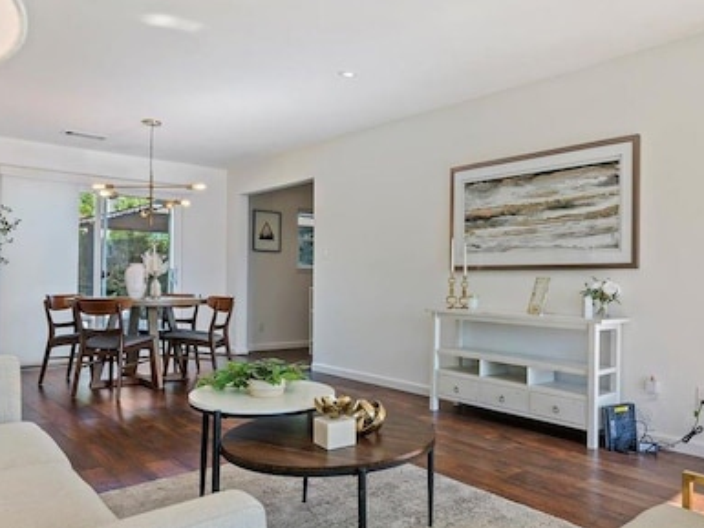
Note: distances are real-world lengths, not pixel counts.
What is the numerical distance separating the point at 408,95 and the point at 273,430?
3.13 m

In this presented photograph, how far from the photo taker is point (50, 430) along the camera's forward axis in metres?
3.92

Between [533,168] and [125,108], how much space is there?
11.1ft

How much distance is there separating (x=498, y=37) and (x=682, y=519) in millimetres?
2836

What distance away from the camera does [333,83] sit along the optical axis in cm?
434

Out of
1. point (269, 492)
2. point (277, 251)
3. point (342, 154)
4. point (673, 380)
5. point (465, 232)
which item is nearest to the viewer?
point (269, 492)

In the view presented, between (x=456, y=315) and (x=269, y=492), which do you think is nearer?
(x=269, y=492)

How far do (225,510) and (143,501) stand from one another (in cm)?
191

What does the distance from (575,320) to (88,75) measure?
368cm

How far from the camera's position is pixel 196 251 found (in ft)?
25.4

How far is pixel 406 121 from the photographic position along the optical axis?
203 inches

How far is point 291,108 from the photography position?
504cm

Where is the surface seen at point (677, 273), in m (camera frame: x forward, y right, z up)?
(3.19, 1.88, -0.05)

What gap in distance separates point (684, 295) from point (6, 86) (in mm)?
4940

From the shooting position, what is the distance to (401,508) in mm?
2393

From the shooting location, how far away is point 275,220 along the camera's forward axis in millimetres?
8169

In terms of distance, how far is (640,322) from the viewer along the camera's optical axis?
132 inches

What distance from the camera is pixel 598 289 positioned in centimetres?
346

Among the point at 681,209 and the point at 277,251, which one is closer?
the point at 681,209

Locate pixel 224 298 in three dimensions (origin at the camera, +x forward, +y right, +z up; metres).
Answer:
(5.97, -1.22, -0.35)

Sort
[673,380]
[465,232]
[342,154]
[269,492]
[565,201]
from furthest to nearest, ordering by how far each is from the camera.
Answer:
[342,154], [465,232], [565,201], [673,380], [269,492]

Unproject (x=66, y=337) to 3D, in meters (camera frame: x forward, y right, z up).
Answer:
(5.58, -2.49, -0.66)

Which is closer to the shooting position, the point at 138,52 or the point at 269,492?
the point at 269,492
